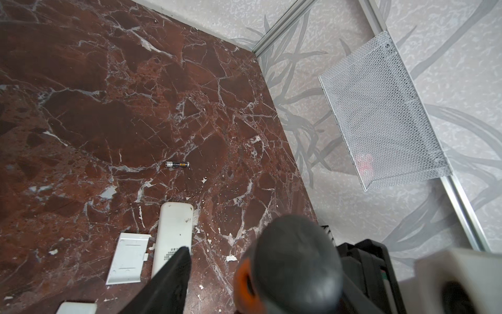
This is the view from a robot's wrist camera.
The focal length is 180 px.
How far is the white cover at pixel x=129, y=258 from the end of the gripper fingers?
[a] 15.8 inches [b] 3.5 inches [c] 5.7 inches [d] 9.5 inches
d
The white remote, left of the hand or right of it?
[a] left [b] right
a
